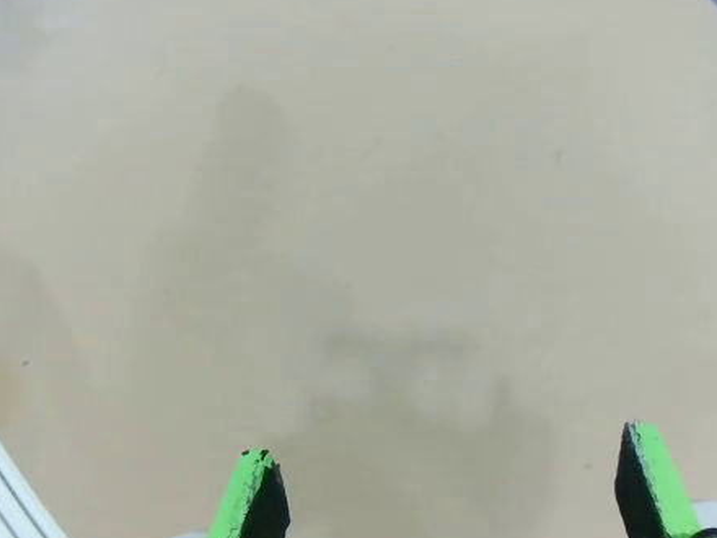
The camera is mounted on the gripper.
**Okay, the surface at (184,59) versus the surface at (318,465): which one's closer to the camera?**
the surface at (318,465)

**Has the surface at (43,216) got more than 10 centimetres of space between it and the camera? Reply YES or NO.**
YES

**How far is it from the surface at (489,180) over to the surface at (43,216)?**
29.2 centimetres

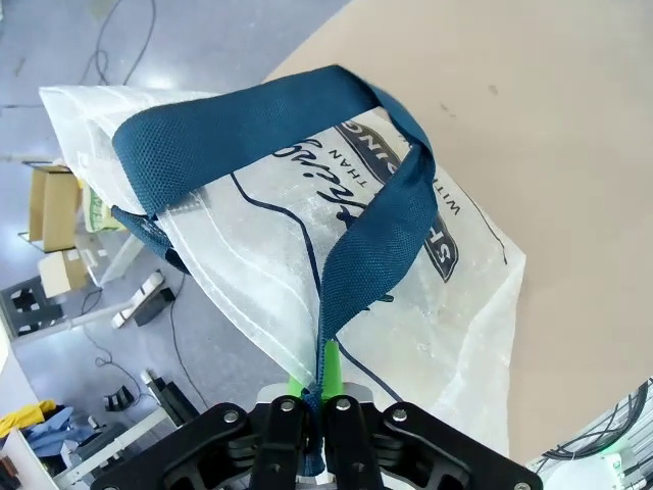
**Okay, the surface at (340,87) versus the surface at (596,335): which one's closer to the camera?**
the surface at (340,87)

**Has the surface at (161,172) got more than 9 centimetres of space between it and the camera? Reply YES or NO.**
YES

**How far is it from the surface at (613,236) over to the surface at (533,335)?**
14.7 centimetres

